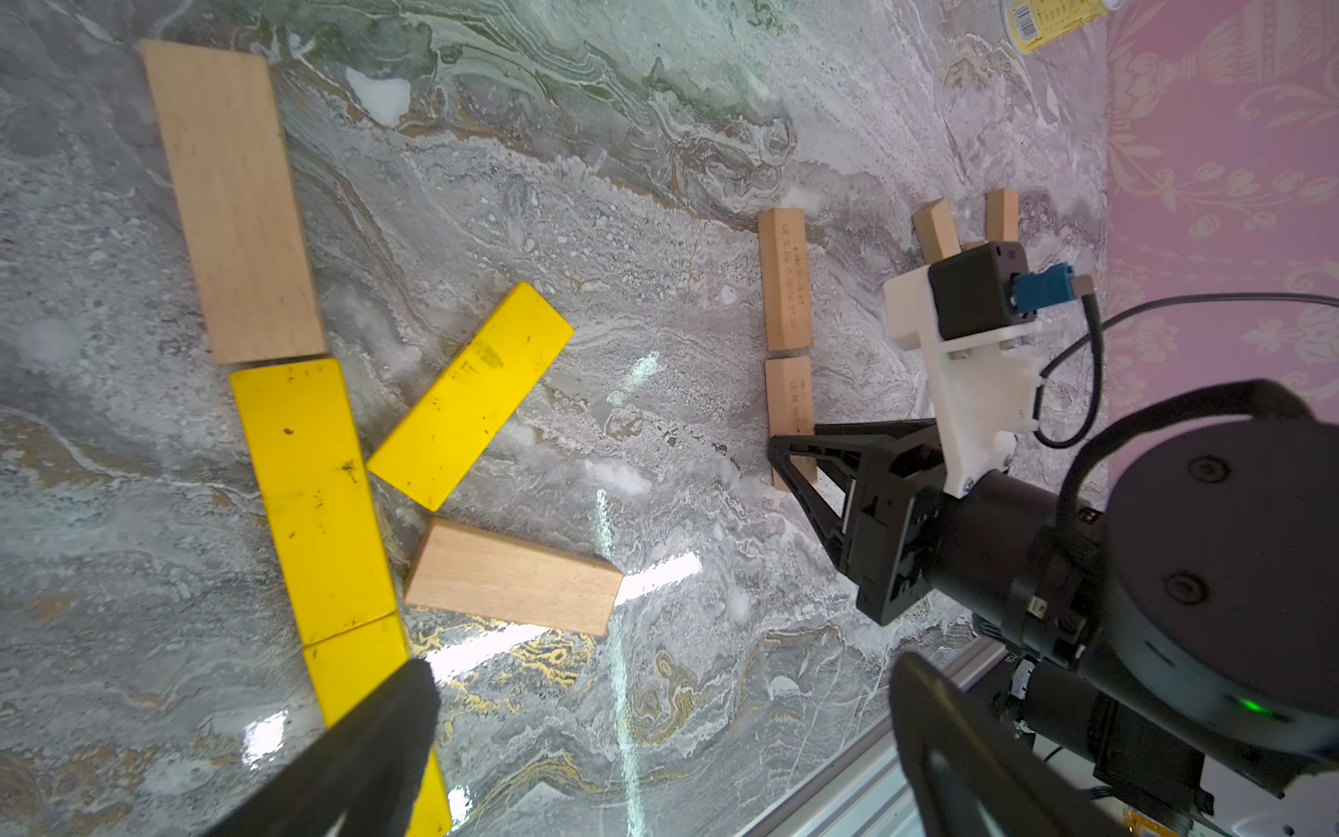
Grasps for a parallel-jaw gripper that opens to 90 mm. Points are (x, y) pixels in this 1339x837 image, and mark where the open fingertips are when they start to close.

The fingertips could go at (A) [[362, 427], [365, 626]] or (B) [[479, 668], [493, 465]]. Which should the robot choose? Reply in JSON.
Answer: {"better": "B", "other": "too_narrow"}

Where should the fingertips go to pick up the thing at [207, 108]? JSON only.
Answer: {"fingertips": [[214, 428], [492, 467]]}

